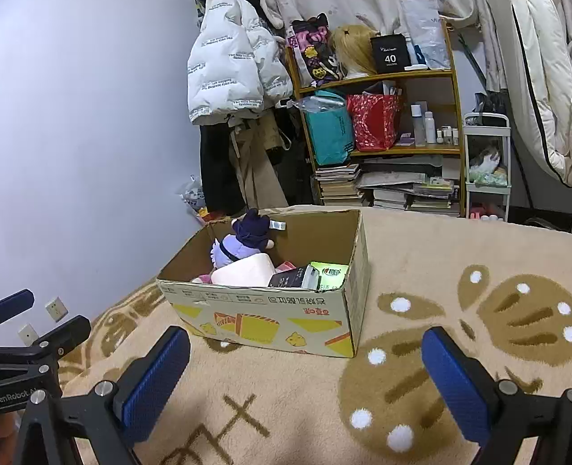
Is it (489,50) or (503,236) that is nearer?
(503,236)

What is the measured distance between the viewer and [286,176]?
1.352 metres

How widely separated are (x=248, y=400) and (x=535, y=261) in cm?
45.8

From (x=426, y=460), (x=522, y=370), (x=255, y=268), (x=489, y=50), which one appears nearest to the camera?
(x=426, y=460)

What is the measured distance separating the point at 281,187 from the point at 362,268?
1.034 meters

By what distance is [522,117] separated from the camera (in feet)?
1.766

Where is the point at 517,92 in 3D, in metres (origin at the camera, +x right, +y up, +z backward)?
(0.694, 0.451, -0.543)

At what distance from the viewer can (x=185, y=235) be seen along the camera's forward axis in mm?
1430

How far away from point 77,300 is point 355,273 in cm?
127.2

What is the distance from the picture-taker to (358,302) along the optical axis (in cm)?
29.1

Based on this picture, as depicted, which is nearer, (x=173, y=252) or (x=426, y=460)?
(x=426, y=460)

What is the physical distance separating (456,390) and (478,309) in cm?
27.7

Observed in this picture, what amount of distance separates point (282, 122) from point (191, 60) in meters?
0.563

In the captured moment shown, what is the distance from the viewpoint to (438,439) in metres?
0.167

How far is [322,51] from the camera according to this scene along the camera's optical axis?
1010 mm

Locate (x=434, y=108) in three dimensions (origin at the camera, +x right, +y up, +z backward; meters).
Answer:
(0.665, 0.580, -1.043)

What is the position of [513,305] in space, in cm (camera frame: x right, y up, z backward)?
(28.6, -8.9, -25.4)

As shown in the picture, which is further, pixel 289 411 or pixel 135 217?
pixel 135 217

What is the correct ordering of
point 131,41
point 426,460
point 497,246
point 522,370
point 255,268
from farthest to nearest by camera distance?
1. point 131,41
2. point 497,246
3. point 255,268
4. point 522,370
5. point 426,460

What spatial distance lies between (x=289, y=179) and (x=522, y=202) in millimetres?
1206

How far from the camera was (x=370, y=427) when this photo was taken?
0.203 metres

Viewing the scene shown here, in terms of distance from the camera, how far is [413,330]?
0.941ft

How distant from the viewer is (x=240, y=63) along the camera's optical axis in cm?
91.7
